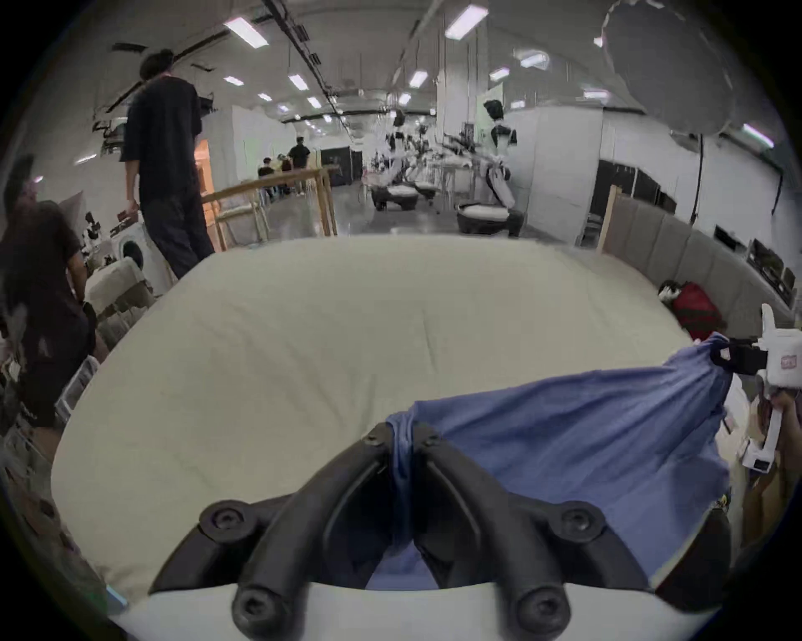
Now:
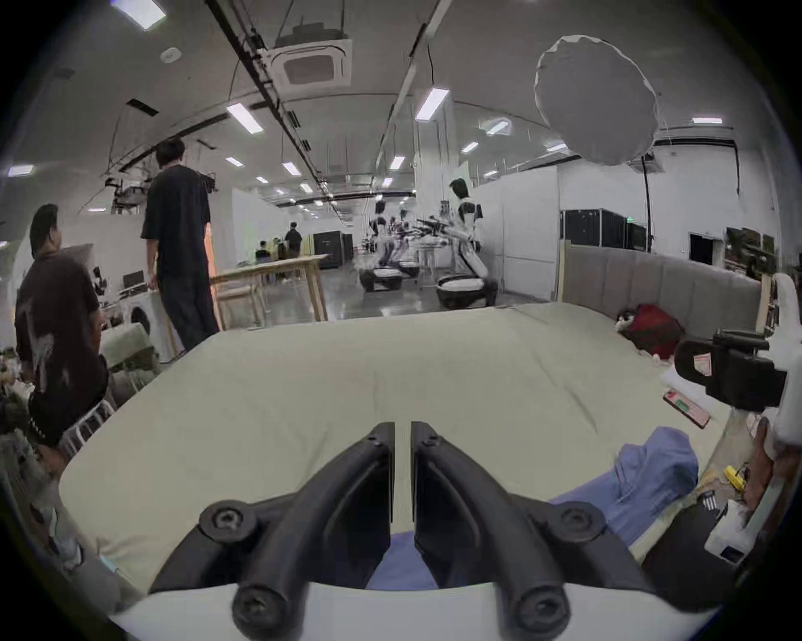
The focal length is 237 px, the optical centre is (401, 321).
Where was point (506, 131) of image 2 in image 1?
[543, 65]
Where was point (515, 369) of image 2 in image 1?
[579, 322]
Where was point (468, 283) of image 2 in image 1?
[493, 211]
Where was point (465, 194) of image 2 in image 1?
[500, 117]
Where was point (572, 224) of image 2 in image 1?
[604, 176]
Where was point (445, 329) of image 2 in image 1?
[490, 258]
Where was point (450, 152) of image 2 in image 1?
[479, 75]
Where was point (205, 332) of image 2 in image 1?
[198, 255]
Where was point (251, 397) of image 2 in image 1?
[250, 339]
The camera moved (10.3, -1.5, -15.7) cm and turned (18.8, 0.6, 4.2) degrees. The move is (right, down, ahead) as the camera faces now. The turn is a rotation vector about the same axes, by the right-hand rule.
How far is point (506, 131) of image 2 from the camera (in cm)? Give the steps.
Same point in image 1: (543, 65)
Lens distortion: too large to triangulate
Estimated depth ≈ 556.6 cm
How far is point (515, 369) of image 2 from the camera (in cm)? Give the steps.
Same point in image 1: (579, 322)
Lens distortion: too large to triangulate
Estimated depth ≈ 59.4 cm
